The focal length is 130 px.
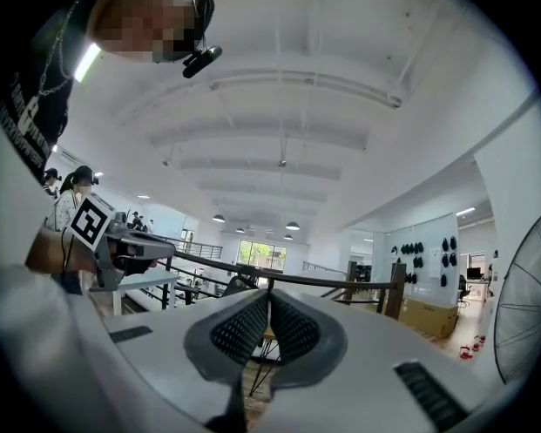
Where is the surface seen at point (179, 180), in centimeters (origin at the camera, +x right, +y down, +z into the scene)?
(-366.6, -147.6, 467.7)

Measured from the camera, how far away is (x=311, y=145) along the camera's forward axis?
2.815 m

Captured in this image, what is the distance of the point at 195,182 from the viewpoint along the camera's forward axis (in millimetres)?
5181

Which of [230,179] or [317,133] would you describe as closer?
[317,133]

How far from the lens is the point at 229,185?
16.605 ft

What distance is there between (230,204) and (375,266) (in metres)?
6.375

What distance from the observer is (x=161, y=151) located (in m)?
3.264

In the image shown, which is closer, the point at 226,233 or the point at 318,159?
the point at 318,159

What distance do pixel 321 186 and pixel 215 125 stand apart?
11.907ft

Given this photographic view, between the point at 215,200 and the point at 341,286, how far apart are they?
6.194 m

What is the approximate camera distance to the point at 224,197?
5825 mm

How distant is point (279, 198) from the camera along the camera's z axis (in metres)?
5.321

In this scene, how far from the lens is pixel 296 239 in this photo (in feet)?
20.599

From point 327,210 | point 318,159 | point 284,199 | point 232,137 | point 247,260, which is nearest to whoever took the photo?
point 232,137

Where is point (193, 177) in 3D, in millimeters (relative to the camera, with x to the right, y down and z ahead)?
(-3083, -1600, 4802)

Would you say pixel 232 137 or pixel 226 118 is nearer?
pixel 226 118

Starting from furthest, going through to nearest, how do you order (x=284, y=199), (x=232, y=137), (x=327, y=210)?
(x=284, y=199) → (x=327, y=210) → (x=232, y=137)

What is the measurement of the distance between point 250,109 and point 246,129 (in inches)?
18.17

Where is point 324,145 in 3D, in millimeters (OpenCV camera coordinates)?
(1233, -1634, 2715)

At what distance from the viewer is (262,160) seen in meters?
3.620

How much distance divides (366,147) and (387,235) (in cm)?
296.0

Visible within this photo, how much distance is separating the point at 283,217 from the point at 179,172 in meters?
5.033

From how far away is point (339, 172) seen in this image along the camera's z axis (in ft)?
11.584
